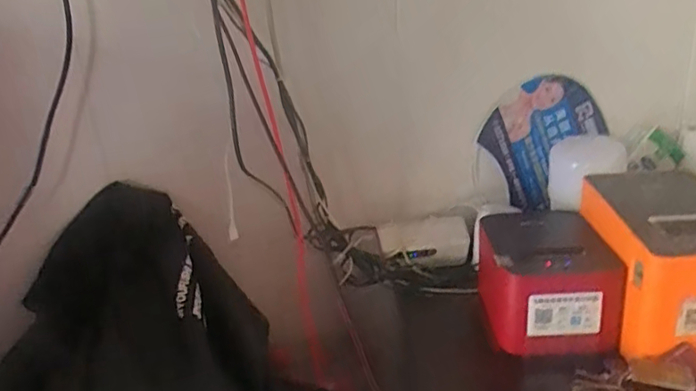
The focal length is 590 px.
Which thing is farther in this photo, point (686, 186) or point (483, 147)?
point (483, 147)

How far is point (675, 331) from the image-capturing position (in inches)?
21.17

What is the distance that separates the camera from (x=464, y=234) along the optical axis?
2.573ft

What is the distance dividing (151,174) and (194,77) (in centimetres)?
54.0

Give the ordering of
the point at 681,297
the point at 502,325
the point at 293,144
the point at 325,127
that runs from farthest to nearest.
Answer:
the point at 325,127 → the point at 293,144 → the point at 502,325 → the point at 681,297

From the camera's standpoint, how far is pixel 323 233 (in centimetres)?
76.4

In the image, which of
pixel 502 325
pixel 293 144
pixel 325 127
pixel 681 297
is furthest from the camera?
pixel 325 127

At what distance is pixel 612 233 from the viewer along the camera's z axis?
0.58 metres

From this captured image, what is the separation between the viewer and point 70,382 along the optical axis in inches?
25.99

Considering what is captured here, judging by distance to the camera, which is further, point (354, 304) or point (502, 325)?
point (354, 304)

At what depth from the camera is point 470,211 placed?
2.602 feet

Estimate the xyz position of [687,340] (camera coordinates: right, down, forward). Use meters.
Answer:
(0.312, 0.133, 0.539)

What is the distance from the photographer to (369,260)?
2.560 feet

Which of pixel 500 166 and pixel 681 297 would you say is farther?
pixel 500 166

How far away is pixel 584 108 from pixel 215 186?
64.1cm

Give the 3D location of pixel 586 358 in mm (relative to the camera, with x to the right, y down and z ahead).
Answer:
(241, 164, 592)

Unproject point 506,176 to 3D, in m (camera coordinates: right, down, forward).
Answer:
(0.221, -0.027, 0.818)

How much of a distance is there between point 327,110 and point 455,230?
25.0 centimetres

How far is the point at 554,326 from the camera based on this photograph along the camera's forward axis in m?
0.58

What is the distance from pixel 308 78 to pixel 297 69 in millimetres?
20

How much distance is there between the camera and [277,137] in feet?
2.33

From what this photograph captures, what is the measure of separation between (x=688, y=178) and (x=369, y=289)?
0.40 meters

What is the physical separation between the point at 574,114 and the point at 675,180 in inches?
7.73
